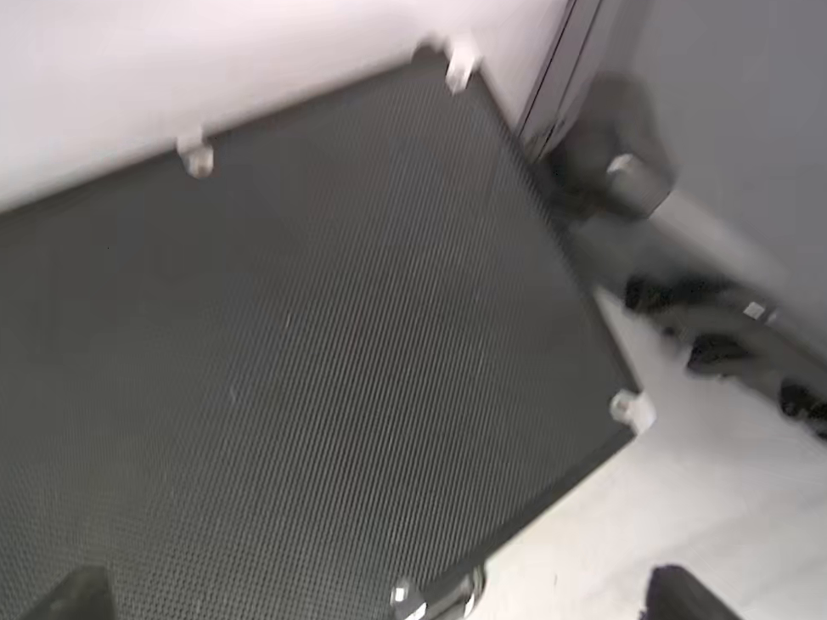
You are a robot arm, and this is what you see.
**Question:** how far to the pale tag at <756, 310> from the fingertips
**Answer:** 10.5 inches

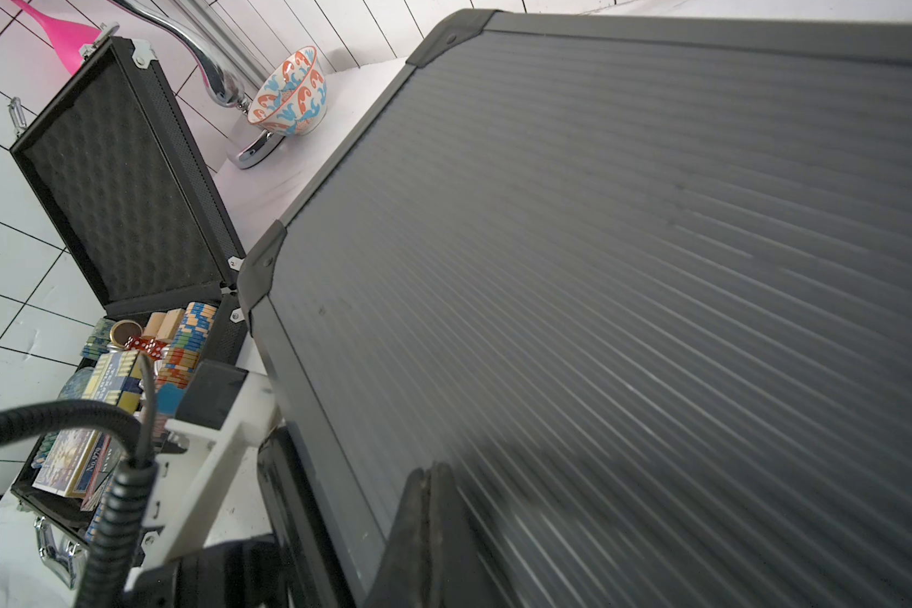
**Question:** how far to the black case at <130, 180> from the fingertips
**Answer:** 17.6 inches

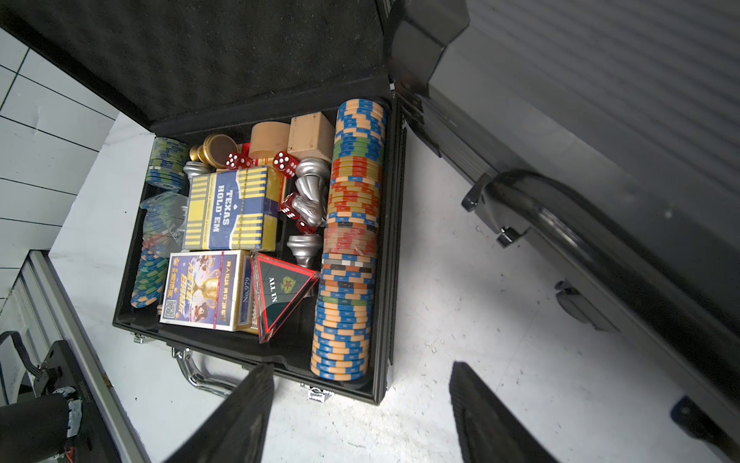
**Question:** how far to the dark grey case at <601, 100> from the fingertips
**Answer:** 4.9 inches

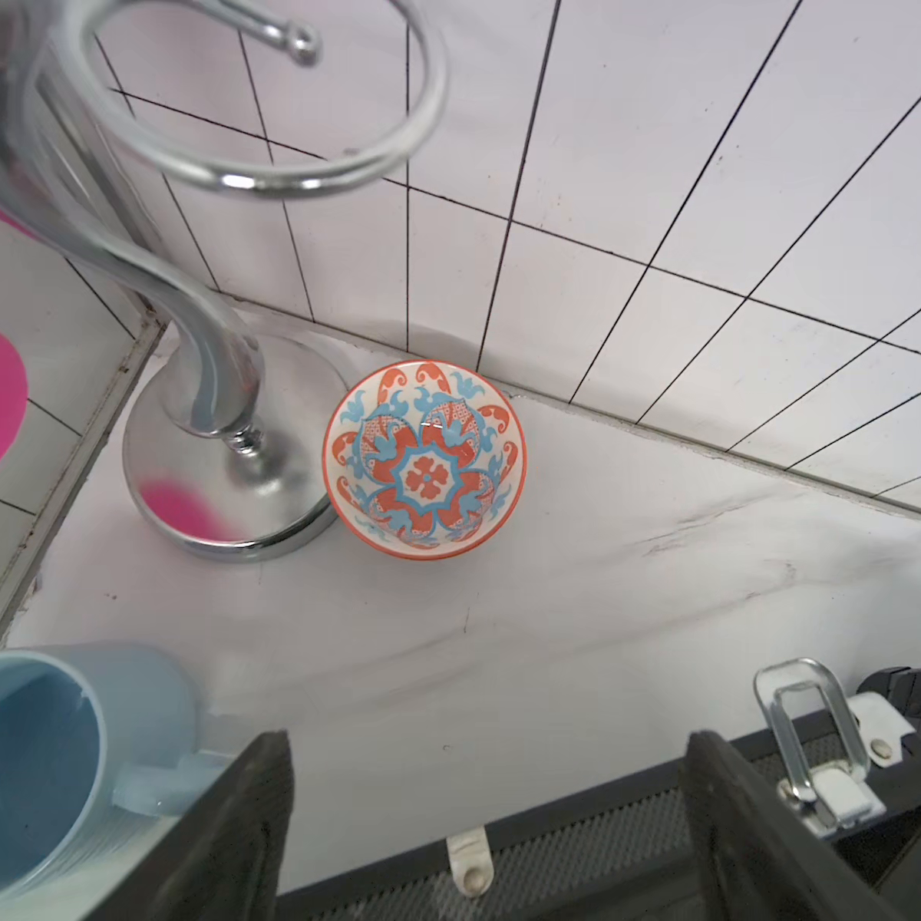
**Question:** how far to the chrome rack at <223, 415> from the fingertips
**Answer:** 9.2 inches

